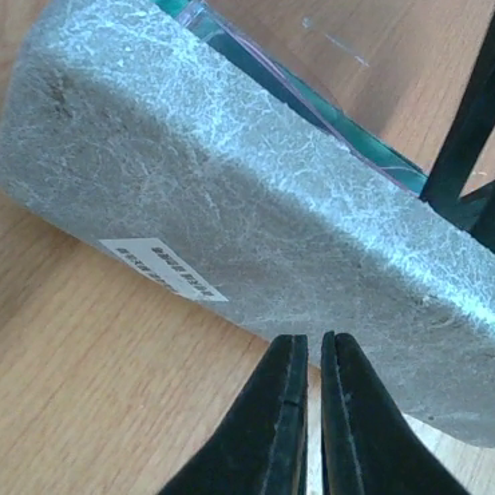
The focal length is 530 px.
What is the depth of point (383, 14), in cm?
22.8
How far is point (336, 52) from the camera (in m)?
0.21
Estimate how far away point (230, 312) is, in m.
0.13
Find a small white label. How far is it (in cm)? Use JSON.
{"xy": [151, 257], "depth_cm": 11.8}
